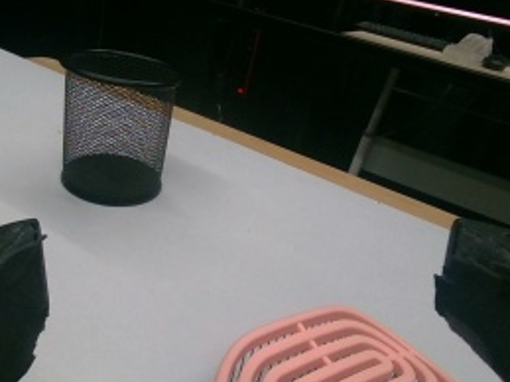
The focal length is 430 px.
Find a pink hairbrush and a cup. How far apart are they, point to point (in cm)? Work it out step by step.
Pink hairbrush: pixel (323, 379), depth ≈ 18.0 cm
Cup: pixel (121, 83), depth ≈ 28.3 cm
Offset across the image ≈ 18.7 cm
Depth offset = 28.3 - 18.0 = 10.3 cm
Straight-line distance = √(offset across the image² + depth offset²) = √(18.7² + 10.3²) = 21.3 cm
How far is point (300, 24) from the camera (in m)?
1.16
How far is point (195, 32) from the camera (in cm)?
164.7
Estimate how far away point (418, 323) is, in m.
0.28
